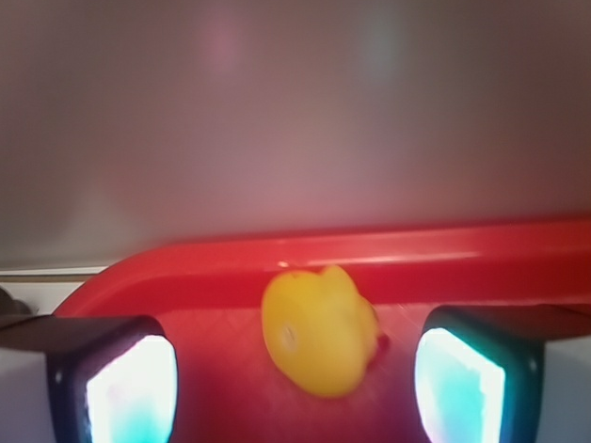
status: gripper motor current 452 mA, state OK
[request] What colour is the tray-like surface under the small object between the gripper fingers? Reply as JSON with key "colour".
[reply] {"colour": "red"}
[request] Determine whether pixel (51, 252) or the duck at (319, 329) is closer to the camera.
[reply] The duck at (319, 329)
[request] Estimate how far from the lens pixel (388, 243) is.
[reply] 0.095m
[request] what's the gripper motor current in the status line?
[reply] The gripper motor current is 452 mA.
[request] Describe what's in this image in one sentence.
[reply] A small yellow object that looks like a rubber duck sits on a red surface with a raised rim, between two dark gripper fingers with glowing pale cyan faces, with a plain grey surface behind.
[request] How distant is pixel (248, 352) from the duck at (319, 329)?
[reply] 0.032m
